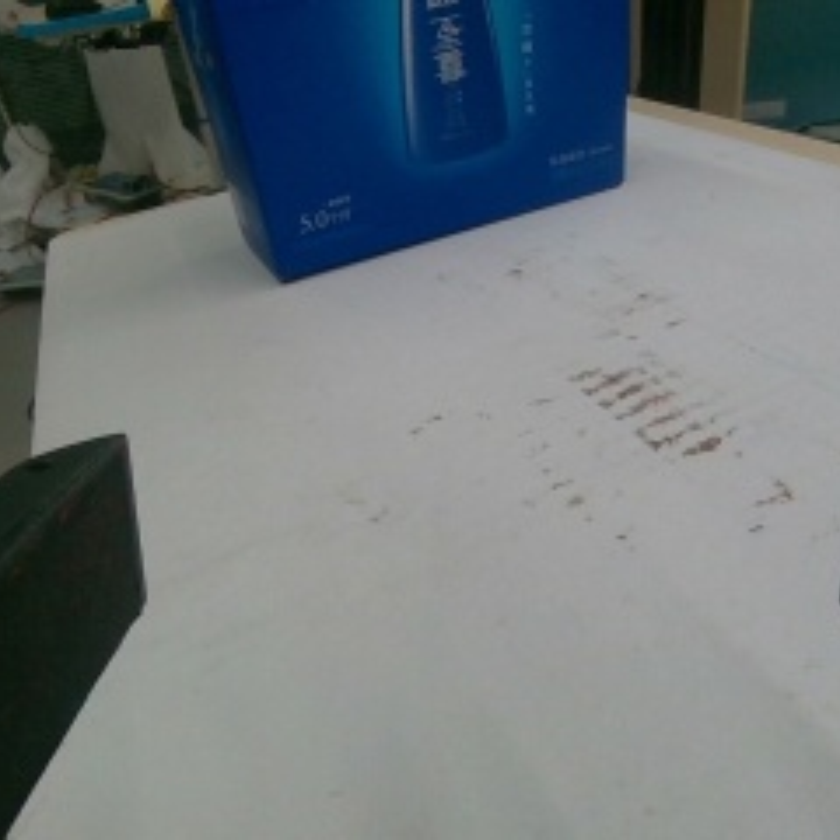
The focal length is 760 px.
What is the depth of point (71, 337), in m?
0.44
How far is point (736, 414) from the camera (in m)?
0.29
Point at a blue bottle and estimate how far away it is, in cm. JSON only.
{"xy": [453, 75], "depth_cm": 43.1}
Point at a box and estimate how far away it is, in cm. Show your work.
Position in the image: (418, 117)
Endpoints: (218, 140), (621, 140)
Size in pixels = 621 - 218 = 403 px
True size: about 25.4 cm
Depth = focal length * true size / size in pixels = 760 * 25.4 / 403 = 47.9 cm
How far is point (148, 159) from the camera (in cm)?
269.7
